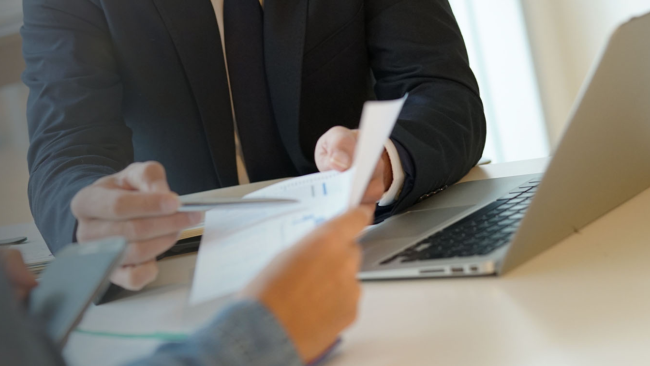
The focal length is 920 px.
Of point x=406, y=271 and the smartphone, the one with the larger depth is point x=406, y=271.
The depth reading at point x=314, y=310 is 72.4 centimetres.
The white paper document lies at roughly 85.3 centimetres from the camera.
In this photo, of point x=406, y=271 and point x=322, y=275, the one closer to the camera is point x=322, y=275.
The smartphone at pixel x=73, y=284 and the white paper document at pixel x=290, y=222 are 19.7 centimetres apart.
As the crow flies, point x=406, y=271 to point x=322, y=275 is 22.6 centimetres.
